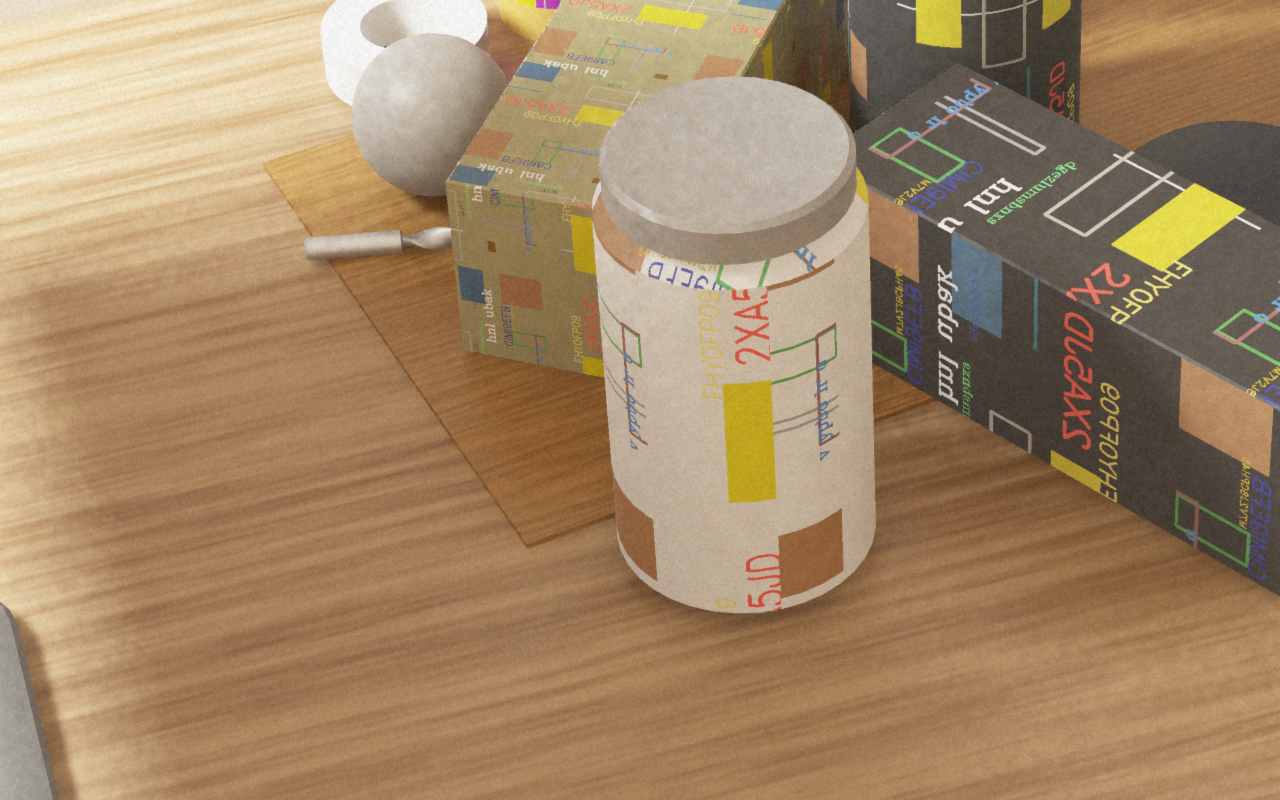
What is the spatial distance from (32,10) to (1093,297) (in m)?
1.659

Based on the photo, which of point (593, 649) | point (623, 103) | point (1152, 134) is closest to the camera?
point (593, 649)

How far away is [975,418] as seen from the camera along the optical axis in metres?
1.313

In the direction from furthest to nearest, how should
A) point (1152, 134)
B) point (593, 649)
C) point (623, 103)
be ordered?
point (1152, 134), point (623, 103), point (593, 649)

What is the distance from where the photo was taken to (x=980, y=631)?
1244mm

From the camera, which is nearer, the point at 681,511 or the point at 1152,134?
the point at 681,511

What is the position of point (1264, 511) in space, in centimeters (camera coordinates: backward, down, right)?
(-122.9, 3.4, 18.9)

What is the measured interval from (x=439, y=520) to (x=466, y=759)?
108mm

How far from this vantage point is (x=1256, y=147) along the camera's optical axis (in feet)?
4.463

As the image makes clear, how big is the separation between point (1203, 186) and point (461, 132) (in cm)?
25.2

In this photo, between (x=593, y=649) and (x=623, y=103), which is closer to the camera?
(x=593, y=649)

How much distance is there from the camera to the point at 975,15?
1338mm

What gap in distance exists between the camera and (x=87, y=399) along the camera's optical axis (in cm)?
135.2

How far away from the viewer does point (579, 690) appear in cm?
123.4

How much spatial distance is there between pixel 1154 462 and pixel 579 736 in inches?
7.83

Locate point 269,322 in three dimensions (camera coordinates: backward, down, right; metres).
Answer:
(-1.377, -0.026, -0.126)

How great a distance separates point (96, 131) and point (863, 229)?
0.388 meters

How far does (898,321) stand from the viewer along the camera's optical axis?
131.7 cm

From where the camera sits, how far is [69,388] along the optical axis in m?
1.356

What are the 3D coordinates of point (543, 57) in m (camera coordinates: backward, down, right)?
(-1.358, -0.115, -0.032)

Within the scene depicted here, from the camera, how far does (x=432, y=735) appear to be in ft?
4.012

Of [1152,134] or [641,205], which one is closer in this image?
[641,205]

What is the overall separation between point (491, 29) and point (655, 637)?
33.3 centimetres
